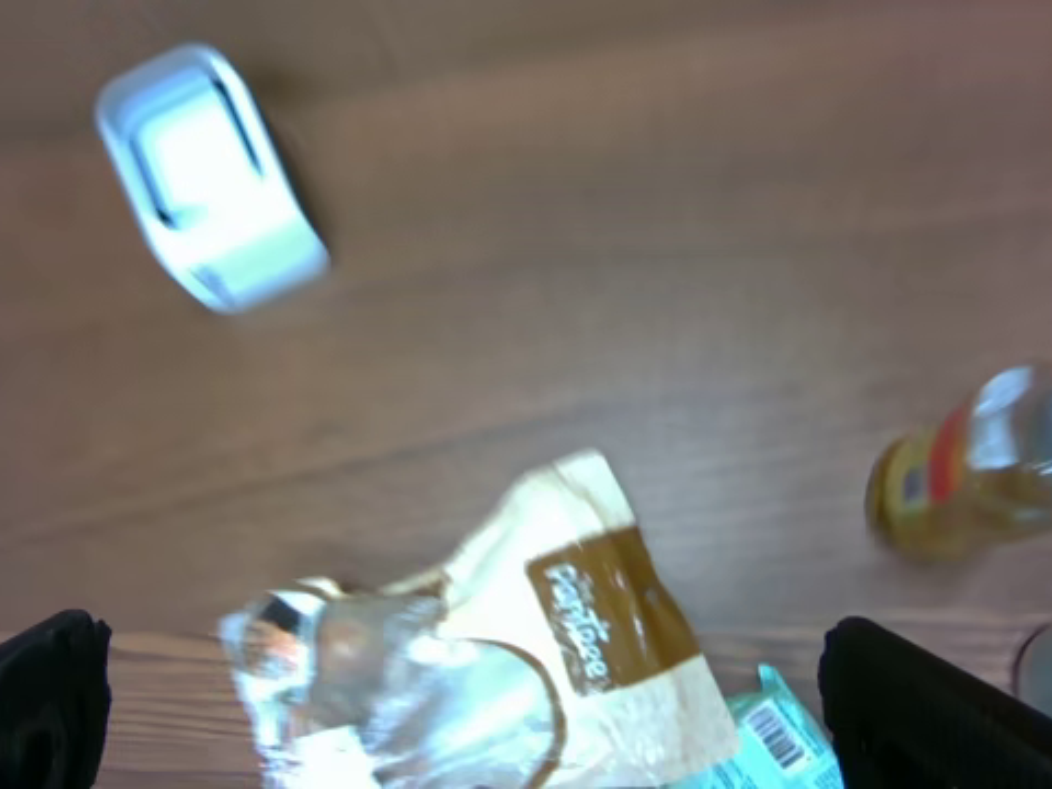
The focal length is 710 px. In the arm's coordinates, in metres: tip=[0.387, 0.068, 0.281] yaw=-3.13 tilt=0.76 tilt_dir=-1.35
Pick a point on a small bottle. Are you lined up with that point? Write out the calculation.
Small bottle: at (1015, 448)
Where the gripper would land if lowered vertically: (586, 627)
Gap right in the picture ≈ 0.148 m
Gap up in the picture ≈ 0.057 m
Picture right, in the arm's axes = (cos(yaw), sin(yaw)) = (cos(-3.13), sin(-3.13)) = (-1.000, -0.012)
Picture up, in the arm's axes = (-sin(yaw), cos(yaw)) = (0.012, -1.000)
Move = gap right · picture right + gap up · picture up = 0.148 · (-1.000, -0.012) + 0.057 · (0.012, -1.000) = (-0.147, -0.059) m
Goal = tip + move = (0.387, 0.068) + (-0.147, -0.059) = (0.240, 0.009) m
Length of the move = √((-0.147)² + (-0.059)²) = 0.158 m
Lined up (within 0.02 m)? 0.158 ≥ 0.02, so no
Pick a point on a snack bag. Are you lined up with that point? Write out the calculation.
Snack bag: at (485, 649)
Where the gripper would land if lowered vertically: (586, 627)
Gap right in the picture ≈ -0.047 m
Gap up in the picture ≈ -0.010 m
Picture right, in the arm's axes = (cos(yaw), sin(yaw)) = (cos(-3.13), sin(-3.13)) = (-1.000, -0.012)
Picture up, in the arm's axes = (-sin(yaw), cos(yaw)) = (0.012, -1.000)
Move = gap right · picture right + gap up · picture up = -0.047 · (-1.000, -0.012) + (-0.010) · (0.012, -1.000) = (0.047, 0.011) m
Goal = tip + move = (0.387, 0.068) + (0.047, 0.011) = (0.434, 0.079) m
Length of the move = √(0.047² + 0.011²) = 0.048 m
Lined up (within 0.02 m)? 0.048 ≥ 0.02, so no
